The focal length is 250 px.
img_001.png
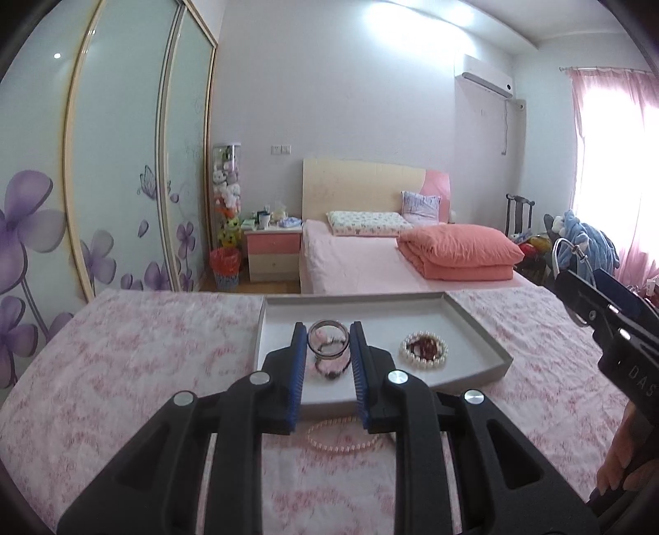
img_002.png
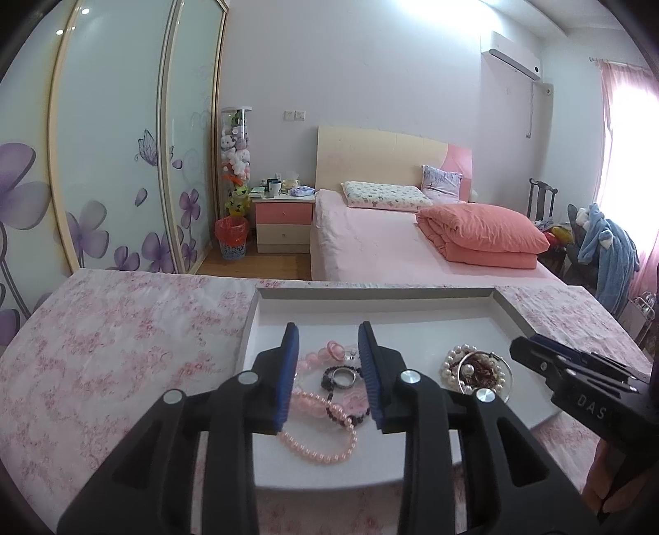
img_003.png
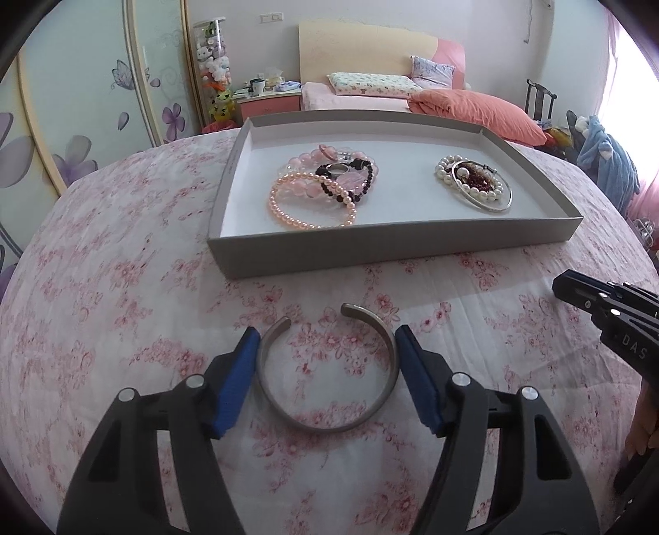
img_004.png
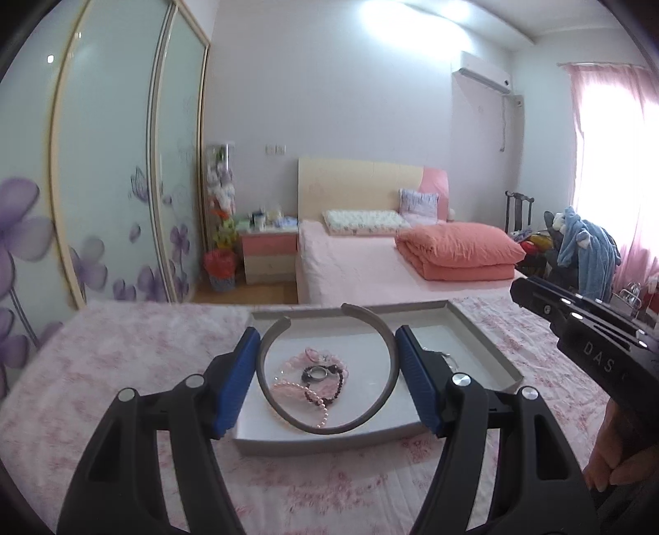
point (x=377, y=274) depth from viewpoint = 131 cm.
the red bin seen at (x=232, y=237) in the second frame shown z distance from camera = 179 cm.
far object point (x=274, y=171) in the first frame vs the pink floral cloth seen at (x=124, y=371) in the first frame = Point (x=274, y=171) in the first frame.
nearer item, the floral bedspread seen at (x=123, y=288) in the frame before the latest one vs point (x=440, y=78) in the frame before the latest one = The floral bedspread seen at (x=123, y=288) in the frame before the latest one.
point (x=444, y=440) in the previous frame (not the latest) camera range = 9 cm.
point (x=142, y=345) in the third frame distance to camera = 12 cm.
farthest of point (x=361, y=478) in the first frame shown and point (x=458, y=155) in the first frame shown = Point (x=458, y=155) in the first frame shown.
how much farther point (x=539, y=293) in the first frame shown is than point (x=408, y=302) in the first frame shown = 8 cm.
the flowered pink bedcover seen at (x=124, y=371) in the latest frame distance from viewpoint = 24 cm.
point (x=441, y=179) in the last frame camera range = 227 cm.
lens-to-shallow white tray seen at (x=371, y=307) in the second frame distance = 30 cm.
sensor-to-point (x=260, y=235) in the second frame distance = 194 cm.
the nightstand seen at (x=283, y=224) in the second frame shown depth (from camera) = 190 cm.
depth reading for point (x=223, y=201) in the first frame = 196 cm.
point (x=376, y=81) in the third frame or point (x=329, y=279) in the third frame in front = Point (x=329, y=279) in the third frame.
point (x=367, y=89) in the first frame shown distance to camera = 193 cm.
